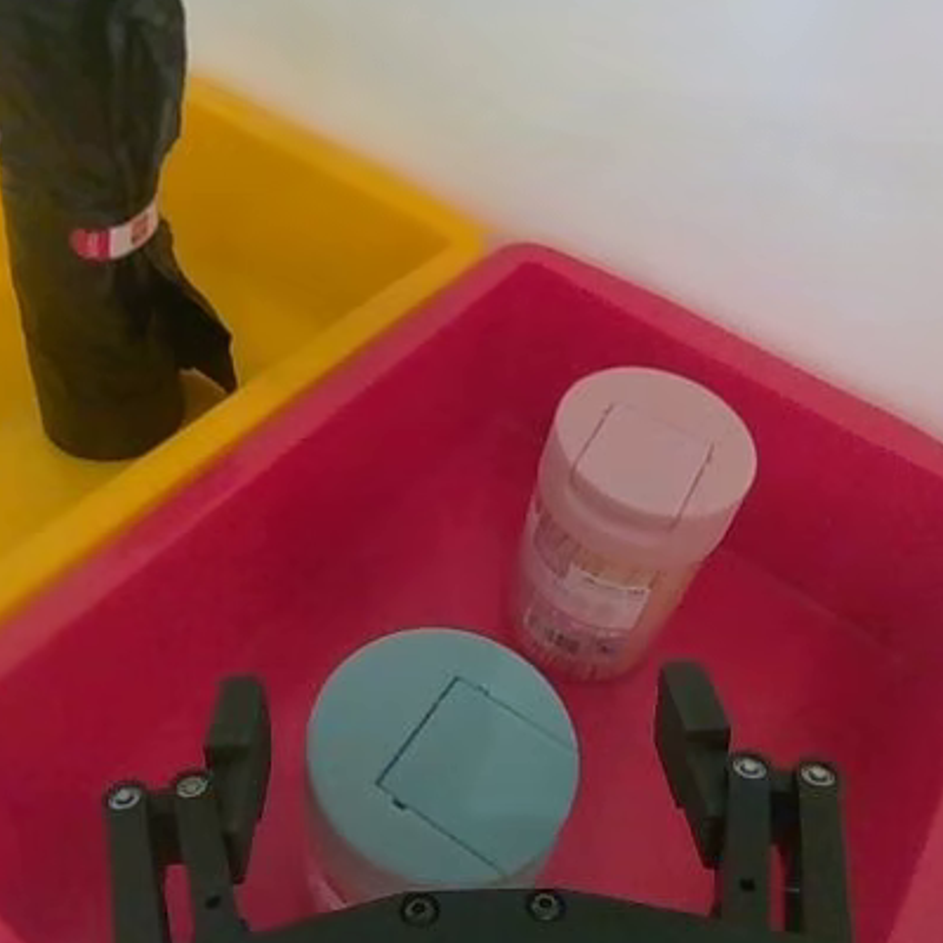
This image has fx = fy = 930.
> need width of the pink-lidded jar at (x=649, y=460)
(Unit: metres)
0.044 m
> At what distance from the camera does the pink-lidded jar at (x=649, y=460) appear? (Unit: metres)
0.218 m
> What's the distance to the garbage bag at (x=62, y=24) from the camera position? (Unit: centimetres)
19.2 cm
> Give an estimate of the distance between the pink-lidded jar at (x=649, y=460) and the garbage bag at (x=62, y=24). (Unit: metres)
0.159 m
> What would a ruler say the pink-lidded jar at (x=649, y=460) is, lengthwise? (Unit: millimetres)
88 mm
